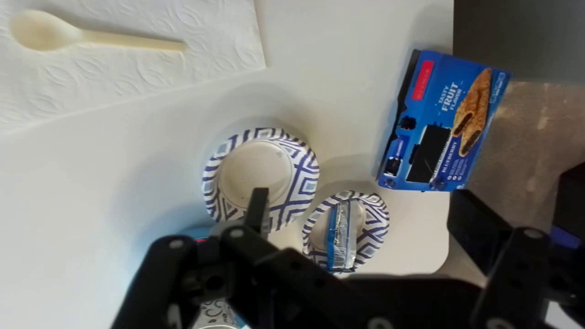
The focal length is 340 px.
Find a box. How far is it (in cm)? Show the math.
Pixel: (451, 90)
Edge pixels: (425, 190), (461, 59)
Span in the image = √((461 - 425)² + (190 - 59)²) = 136 px
Physical span ≈ 19.1 cm
Depth = focal length × physical span / span in the image = 340 × 19.1 / 136 = 47.8 cm
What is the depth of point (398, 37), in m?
0.443
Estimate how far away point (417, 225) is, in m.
0.605
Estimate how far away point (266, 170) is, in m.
0.450
